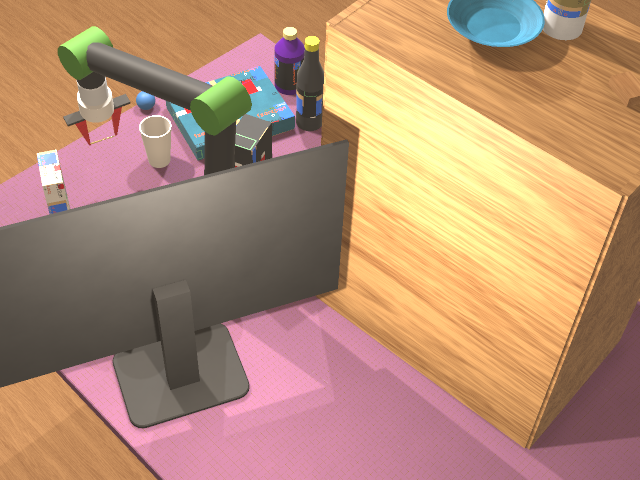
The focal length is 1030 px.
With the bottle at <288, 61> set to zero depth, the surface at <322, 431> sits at -47 centimeters.
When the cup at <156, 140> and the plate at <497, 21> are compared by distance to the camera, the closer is the plate.
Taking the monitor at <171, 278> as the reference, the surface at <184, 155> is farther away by 58 centimeters.
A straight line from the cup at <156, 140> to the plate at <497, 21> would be 87 centimeters long.
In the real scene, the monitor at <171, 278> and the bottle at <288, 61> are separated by 80 centimeters, point to point.
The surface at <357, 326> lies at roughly 195 centimeters from the camera.
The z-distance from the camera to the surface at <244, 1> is 405 centimeters.
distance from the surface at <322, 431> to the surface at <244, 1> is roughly 260 centimeters
